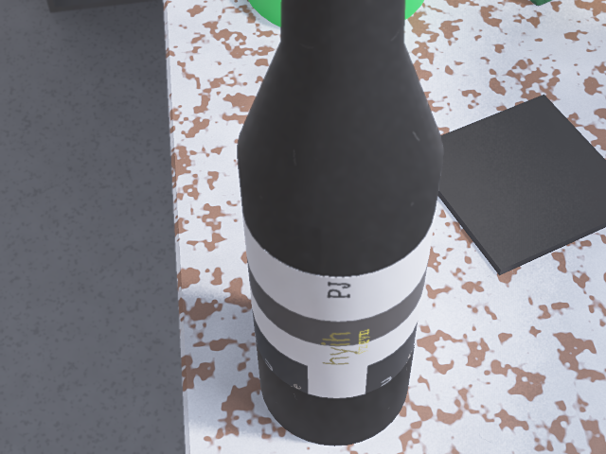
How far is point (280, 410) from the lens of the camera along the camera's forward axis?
0.365 metres

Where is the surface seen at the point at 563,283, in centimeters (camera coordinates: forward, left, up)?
(41.4, -11.2, -2.4)

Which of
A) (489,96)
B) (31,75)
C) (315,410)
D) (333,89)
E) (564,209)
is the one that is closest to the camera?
(333,89)

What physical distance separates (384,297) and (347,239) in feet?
0.119

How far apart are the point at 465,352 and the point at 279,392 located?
0.086m

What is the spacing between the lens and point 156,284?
149.6 centimetres

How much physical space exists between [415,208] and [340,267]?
0.028m

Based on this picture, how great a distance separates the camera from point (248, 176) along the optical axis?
26.9 cm

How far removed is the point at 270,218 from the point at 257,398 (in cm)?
13.5

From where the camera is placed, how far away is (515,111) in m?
0.471

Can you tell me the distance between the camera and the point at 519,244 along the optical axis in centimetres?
42.2

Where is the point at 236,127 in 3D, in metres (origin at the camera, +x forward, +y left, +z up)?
(0.473, 0.033, 0.049)

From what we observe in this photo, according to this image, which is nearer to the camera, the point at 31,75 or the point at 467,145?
the point at 467,145

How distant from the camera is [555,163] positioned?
0.450 m

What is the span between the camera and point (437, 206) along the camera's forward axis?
17.36 inches

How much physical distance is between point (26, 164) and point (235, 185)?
1283mm

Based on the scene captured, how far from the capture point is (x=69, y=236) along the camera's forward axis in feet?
5.101

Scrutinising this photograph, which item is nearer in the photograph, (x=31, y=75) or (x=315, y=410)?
(x=315, y=410)

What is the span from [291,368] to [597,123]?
227 mm

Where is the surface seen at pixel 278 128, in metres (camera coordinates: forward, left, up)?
(0.252, 0.006, 0.026)

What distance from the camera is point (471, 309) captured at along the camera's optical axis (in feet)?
1.335

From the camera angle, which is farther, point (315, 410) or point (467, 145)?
point (467, 145)

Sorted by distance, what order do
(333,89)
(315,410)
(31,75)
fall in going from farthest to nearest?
(31,75) > (315,410) > (333,89)
